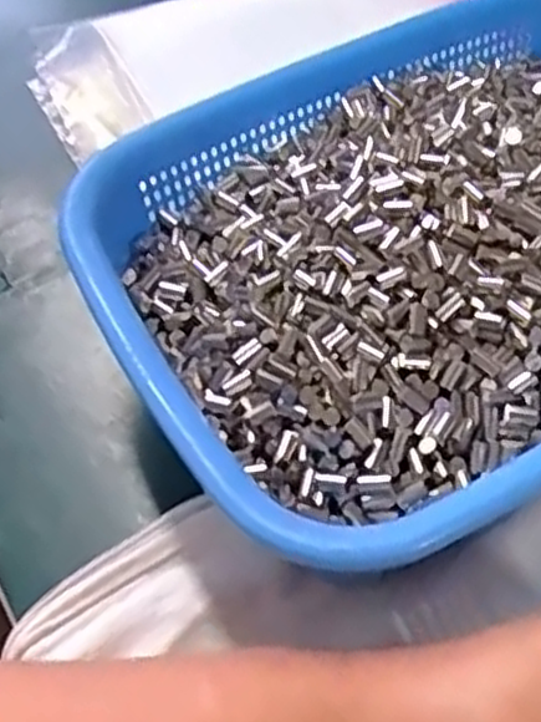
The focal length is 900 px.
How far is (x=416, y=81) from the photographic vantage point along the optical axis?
15.30 inches

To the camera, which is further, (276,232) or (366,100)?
(366,100)

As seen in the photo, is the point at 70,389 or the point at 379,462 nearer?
the point at 379,462

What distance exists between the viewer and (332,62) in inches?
15.17

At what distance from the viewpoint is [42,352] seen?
1.275 feet

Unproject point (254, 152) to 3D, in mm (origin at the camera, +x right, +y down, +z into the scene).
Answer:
(-7, -90, 383)

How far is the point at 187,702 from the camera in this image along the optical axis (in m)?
0.25

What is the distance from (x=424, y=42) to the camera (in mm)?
397

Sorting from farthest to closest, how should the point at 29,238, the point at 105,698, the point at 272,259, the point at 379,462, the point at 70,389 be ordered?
the point at 29,238 → the point at 70,389 → the point at 272,259 → the point at 379,462 → the point at 105,698

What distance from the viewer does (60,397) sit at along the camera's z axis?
1.227ft

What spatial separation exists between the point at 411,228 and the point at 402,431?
0.247 ft

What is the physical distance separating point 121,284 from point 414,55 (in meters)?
0.17

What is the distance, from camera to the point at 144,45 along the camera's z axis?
473 mm

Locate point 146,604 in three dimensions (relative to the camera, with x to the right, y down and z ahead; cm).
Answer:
(-4.1, 8.1, 31.6)

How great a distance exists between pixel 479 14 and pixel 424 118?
76mm

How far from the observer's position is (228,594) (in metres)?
0.31

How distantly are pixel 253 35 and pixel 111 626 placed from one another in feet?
1.08

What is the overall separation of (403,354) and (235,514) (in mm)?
87

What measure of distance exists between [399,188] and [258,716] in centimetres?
18.5

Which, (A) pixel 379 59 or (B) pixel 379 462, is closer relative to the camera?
(B) pixel 379 462

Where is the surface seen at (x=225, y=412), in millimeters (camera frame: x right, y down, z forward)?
(-15, 17, 309)

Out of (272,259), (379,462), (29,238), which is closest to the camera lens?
(379,462)

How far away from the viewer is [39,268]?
0.43m
